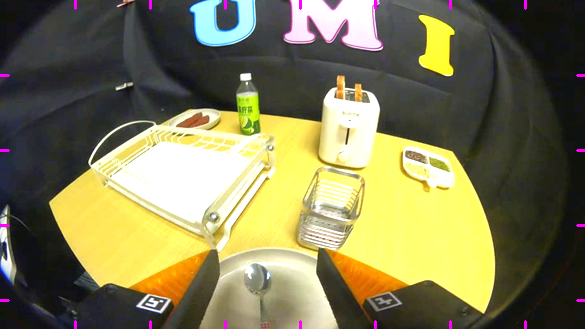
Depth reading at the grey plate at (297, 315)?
Approximately 18.1 cm.
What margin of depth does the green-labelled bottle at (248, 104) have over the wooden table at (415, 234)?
Approximately 21.6 cm.
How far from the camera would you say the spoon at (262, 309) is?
Approximately 18.5 cm.
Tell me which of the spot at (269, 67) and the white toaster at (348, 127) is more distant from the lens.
The spot at (269, 67).
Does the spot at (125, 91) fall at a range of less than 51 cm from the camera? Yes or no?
No.
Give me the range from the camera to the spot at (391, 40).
Approximately 51.9 cm.
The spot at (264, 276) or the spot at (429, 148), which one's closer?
The spot at (264, 276).
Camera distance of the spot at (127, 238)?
Approximately 24.8 cm.
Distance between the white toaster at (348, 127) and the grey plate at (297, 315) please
Approximately 37.5 cm.
